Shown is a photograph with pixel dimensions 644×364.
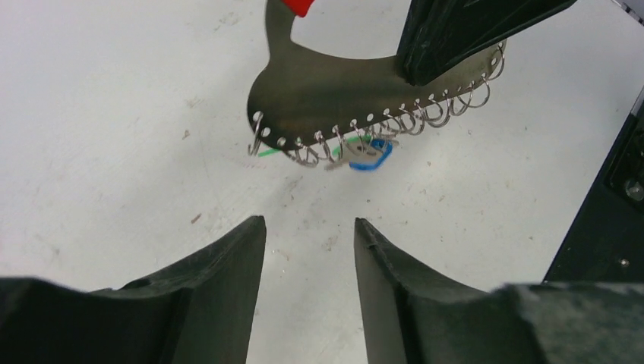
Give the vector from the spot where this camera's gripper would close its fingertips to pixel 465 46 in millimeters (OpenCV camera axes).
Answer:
(74, -83, 4)

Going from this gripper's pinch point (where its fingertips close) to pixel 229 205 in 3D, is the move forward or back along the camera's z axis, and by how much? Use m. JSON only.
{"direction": "forward", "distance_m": 0.192}

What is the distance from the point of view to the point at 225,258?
0.093 meters

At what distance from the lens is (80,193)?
1.037 ft

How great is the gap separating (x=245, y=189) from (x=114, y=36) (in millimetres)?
230

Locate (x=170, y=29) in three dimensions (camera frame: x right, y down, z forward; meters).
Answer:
(-0.174, -0.183, 0.379)

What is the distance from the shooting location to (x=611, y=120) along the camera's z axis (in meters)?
0.479

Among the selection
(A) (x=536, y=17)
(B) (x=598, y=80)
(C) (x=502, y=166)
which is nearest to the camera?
(A) (x=536, y=17)

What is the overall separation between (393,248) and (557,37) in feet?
1.904

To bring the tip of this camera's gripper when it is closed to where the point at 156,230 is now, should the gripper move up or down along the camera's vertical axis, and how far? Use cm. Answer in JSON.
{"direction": "down", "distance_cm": 2.6}

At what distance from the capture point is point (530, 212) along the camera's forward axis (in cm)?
41.1

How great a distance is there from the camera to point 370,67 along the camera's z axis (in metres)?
0.153

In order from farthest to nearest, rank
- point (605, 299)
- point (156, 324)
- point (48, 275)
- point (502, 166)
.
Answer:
1. point (502, 166)
2. point (48, 275)
3. point (156, 324)
4. point (605, 299)

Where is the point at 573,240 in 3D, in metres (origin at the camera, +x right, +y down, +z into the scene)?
(0.322, 0.069, 0.412)

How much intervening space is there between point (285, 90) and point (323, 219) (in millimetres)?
232

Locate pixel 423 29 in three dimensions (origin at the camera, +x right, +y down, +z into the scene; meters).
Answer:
(0.047, -0.071, 0.148)

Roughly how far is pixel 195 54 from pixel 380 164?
24.9 centimetres

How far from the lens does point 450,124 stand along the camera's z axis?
0.422 m

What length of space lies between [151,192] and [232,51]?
0.188 meters

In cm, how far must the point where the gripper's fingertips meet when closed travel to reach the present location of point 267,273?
20.2

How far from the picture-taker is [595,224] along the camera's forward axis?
1.390ft

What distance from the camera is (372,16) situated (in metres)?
0.443

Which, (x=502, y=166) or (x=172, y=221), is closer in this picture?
(x=172, y=221)

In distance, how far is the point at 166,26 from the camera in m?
0.379

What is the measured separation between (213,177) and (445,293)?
0.312 meters

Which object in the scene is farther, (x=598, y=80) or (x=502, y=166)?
(x=598, y=80)

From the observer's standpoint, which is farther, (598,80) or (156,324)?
(598,80)
